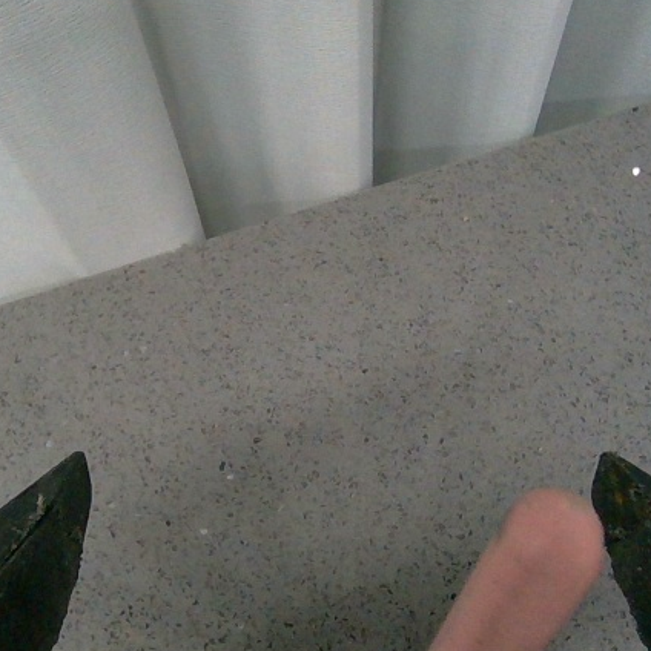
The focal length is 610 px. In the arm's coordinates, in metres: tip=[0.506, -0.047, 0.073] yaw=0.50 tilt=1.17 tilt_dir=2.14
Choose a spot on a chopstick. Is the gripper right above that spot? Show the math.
Chopstick: at (512, 602)
Going straight down, the gripper lands at: (364, 647)
Gap right in the image: about 0.017 m
Gap up in the image: about -0.029 m (measured in the arm's xy plane; from this camera angle, the point appears above the landing spot)
Image right, in the arm's axes = (cos(yaw), sin(yaw)) = (cos(0.50), sin(0.50)) = (0.878, 0.479)
Image up, in the arm's axes = (-sin(yaw), cos(yaw)) = (-0.479, 0.878)
Move = gap right * image right + gap up * image up = 0.017 * (0.878, 0.479) + (-0.029) * (-0.479, 0.878) = (0.029, -0.017) m
New position = tip + move = (0.506, -0.047) + (0.029, -0.017) = (0.535, -0.064) m
Distance to move = sqrt(0.029^2 + (-0.017)^2) = 0.034 m
Lined up (within 0.02 m)? 0.034 >= 0.02, so no
